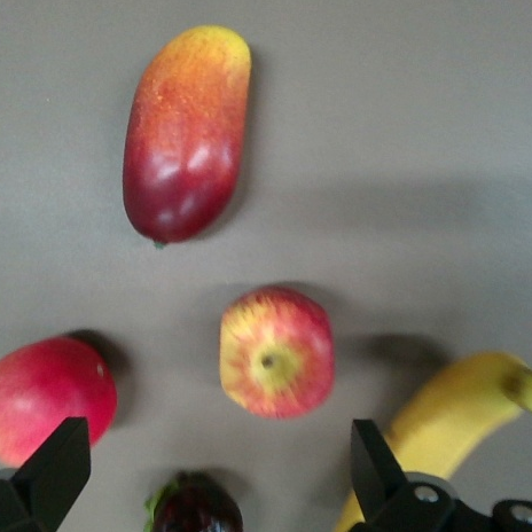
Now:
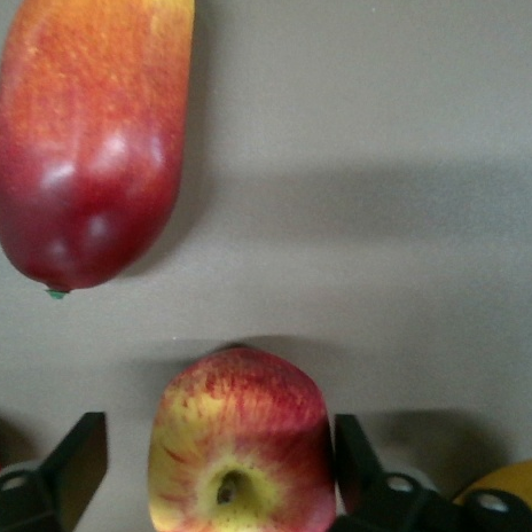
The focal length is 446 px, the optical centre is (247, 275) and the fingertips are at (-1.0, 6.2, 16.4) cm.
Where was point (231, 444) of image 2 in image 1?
[272, 332]
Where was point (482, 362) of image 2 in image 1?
[435, 305]
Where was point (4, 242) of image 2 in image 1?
[131, 212]
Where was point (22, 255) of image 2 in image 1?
[143, 220]
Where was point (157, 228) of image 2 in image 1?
[225, 204]
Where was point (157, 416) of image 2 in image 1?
[225, 320]
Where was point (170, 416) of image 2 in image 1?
[234, 316]
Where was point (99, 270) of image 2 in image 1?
[188, 230]
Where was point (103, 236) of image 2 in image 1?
[194, 209]
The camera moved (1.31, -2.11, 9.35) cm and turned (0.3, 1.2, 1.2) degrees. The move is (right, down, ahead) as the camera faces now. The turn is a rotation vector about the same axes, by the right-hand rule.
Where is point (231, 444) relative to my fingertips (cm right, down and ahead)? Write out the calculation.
Match in image 1: (272, 332)
Lens distortion: small
Corrected for the turn = (272, 332) rotated by (-0.3, -1.2, -1.2) degrees = (264, 334)
Shift in y = 334 - 444 = -110 px
Pixels from centre = 334 - 275 = 59 px
Depth = (focal length * move down - pixels from centre * move ahead) / shift = (446 * (-2.11) - 59 * 9.35) / (-110) = (-941.06 - 551.65) / (-110) = -1492.71 / (-110) = 13.6 cm
Right of the camera = (x - centre x) * depth / focal length = (231 - 247) * 13.6 / 446 = -0.5 cm
Down from the camera = (y - centre y) * depth / focal length = (444 - 275) * 13.6 / 446 = 5.2 cm
Offset = (right, down, depth) - fingertips = (-0.5, 5.2, 13.6) - (-1.0, 6.2, 16.4) = (0.5, -1.0, -2.8) cm
Is that point where the fingertips would close? maybe
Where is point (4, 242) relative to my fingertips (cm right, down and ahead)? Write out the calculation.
Match in image 1: (131, 212)
Lens distortion: small
Corrected for the turn = (131, 212) rotated by (-0.3, -1.2, -1.2) degrees = (120, 217)
Shift in x = 120 - 4 = 116 px
Pixels from centre = 120 - 247 = -127 px
Depth = (focal length * move right - pixels from centre * move ahead) / shift = (446 * 1.31 - (-127) * 9.35) / 116 = (584.26 - (-1187.45)) / 116 = 1771.71 / 116 = 15.3 cm
Right of the camera = (x - centre x) * depth / focal length = (4 - 247) * 15.3 / 446 = -8.3 cm
Down from the camera = (y - centre y) * depth / focal length = (242 - 275) * 15.3 / 446 = -1.1 cm
Offset = (right, down, depth) - fingertips = (-8.3, -1.1, 15.3) - (-1.0, 6.2, 16.4) = (-7.3, -7.3, -1.1) cm
Is that point where the fingertips would close? no
